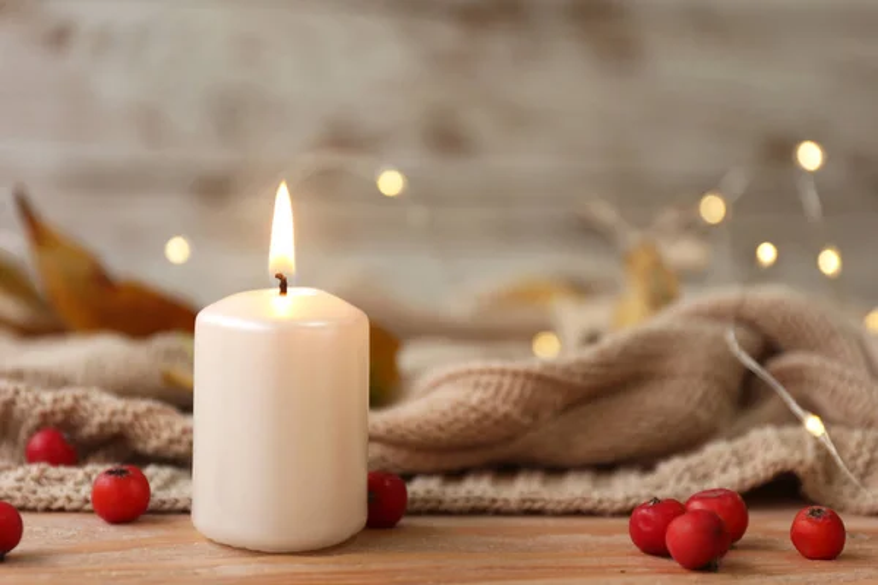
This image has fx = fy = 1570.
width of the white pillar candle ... 4.6 centimetres.
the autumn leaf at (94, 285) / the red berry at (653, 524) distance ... 32.0 centimetres.
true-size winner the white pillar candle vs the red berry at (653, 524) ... The white pillar candle.
